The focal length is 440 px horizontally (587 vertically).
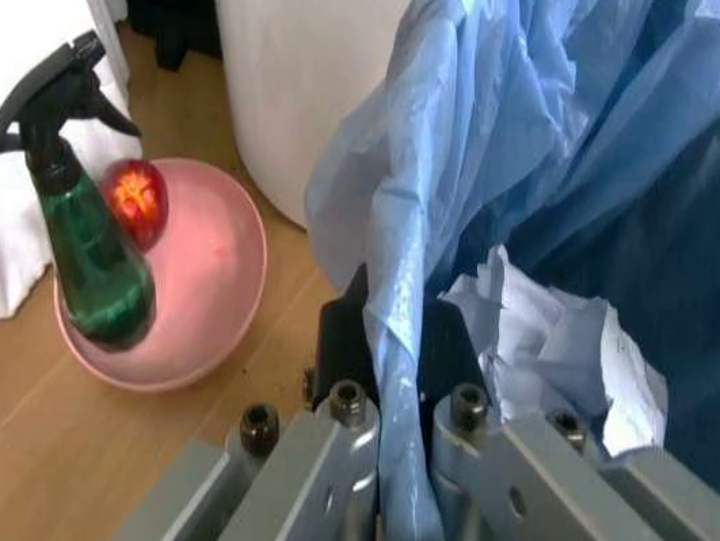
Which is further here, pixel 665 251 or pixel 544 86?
pixel 665 251

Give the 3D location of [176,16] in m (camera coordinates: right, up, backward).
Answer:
(-0.249, 0.258, -0.594)

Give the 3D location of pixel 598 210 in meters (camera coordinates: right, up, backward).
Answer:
(0.110, 0.020, -0.205)

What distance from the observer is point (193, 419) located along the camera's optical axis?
419 millimetres

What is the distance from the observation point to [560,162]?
0.18 meters

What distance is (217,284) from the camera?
468 mm

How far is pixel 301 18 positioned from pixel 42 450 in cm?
36.8

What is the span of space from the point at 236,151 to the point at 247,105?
0.11 m

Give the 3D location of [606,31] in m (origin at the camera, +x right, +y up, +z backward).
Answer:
(0.092, 0.066, -0.167)

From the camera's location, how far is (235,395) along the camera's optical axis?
1.424 feet

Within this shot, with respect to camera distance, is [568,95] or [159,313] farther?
[159,313]

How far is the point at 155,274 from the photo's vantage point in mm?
466

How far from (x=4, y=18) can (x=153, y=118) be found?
22.7cm

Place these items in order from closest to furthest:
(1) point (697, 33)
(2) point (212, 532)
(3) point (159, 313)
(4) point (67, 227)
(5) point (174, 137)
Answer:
(2) point (212, 532), (1) point (697, 33), (4) point (67, 227), (3) point (159, 313), (5) point (174, 137)

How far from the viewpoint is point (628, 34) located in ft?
0.55

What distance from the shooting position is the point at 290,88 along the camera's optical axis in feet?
1.30

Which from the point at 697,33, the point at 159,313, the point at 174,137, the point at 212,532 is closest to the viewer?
the point at 212,532

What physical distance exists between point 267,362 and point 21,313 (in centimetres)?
25.3

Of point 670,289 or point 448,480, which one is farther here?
point 670,289

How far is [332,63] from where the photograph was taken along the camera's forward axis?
360 millimetres

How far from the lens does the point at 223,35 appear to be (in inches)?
17.29

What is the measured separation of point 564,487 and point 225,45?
18.01 inches

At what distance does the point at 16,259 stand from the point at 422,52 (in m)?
0.45
